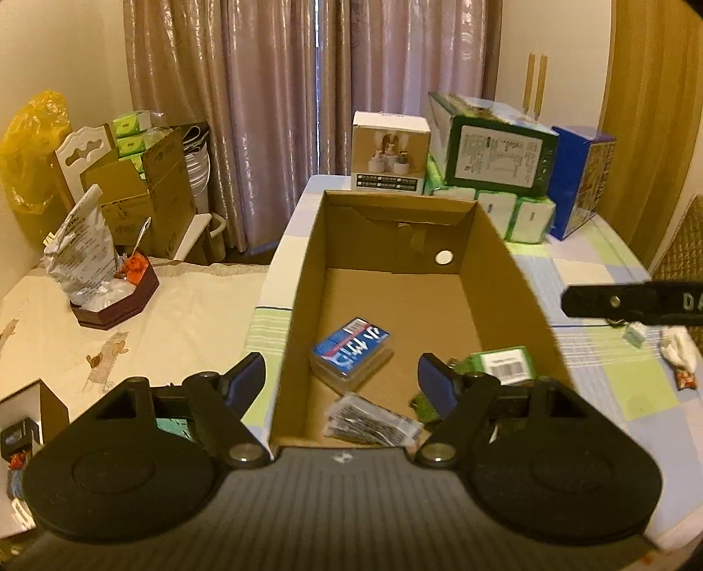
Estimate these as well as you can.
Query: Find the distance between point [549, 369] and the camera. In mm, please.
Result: 223 millimeters
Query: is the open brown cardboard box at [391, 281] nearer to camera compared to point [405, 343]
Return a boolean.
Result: false
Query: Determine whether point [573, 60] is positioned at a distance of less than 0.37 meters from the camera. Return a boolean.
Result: false
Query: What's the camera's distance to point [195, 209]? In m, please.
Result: 1.343 meters
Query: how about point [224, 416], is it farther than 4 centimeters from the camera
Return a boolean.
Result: true
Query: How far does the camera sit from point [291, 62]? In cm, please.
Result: 123.2 centimeters
